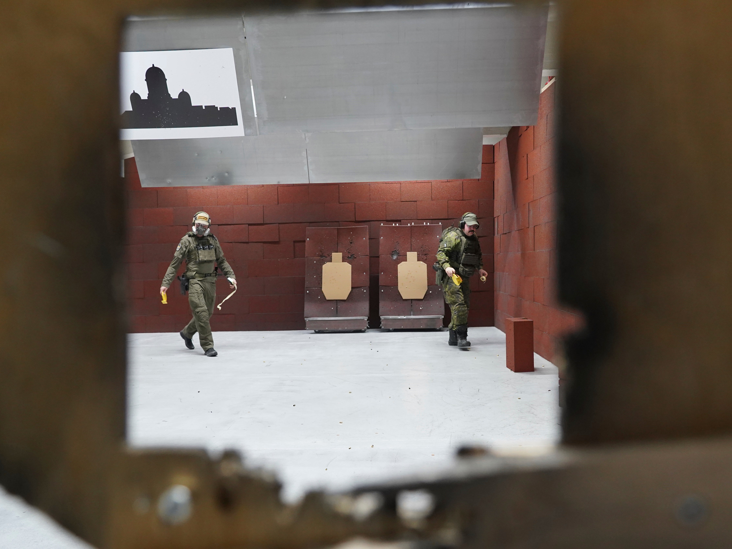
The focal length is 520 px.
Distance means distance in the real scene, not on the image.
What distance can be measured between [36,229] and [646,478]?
73 centimetres

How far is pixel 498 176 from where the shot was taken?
776 cm

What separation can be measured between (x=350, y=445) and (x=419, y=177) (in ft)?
17.2

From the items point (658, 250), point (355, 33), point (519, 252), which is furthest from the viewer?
point (519, 252)

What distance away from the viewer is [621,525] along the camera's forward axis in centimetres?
55

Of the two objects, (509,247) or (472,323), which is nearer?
(509,247)

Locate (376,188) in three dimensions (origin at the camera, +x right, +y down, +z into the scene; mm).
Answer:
(169, -1369, 8288)

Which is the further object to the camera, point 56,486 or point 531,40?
point 531,40

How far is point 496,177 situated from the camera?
7987 millimetres

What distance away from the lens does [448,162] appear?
741 cm

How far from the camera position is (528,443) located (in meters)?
2.82

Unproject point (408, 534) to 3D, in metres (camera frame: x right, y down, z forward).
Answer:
(0.05, 0.28, 0.55)

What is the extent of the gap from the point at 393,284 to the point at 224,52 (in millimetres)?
4231

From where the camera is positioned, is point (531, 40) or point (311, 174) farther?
point (311, 174)

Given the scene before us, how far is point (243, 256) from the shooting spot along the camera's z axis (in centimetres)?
835

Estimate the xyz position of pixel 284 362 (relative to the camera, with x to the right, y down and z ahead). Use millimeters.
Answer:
(-882, 948, 5627)

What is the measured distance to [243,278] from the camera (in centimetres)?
834

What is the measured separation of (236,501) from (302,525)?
79 millimetres

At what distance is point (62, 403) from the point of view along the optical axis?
1.97ft

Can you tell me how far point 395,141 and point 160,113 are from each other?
9.68 ft

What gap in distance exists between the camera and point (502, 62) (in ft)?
14.7

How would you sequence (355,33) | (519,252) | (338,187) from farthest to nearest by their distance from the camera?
(338,187) > (519,252) > (355,33)

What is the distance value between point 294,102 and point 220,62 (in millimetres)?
921
